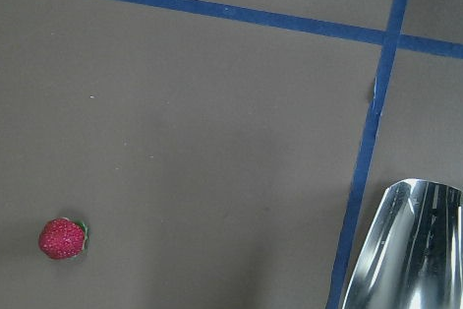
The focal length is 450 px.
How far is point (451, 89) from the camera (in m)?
0.321
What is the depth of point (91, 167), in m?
0.355
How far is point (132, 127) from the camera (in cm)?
35.0
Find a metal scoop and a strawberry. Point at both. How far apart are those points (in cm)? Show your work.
Metal scoop: pixel (417, 308), depth ~ 31.0 cm
Strawberry: pixel (63, 238), depth ~ 33.5 cm
Offset across the image ~ 25.6 cm
Depth offset = 33.5 - 31.0 = 2.5 cm
Straight-line distance = sqrt(offset across the image**2 + depth offset**2) = sqrt(25.6**2 + 2.5**2) = 25.7 cm
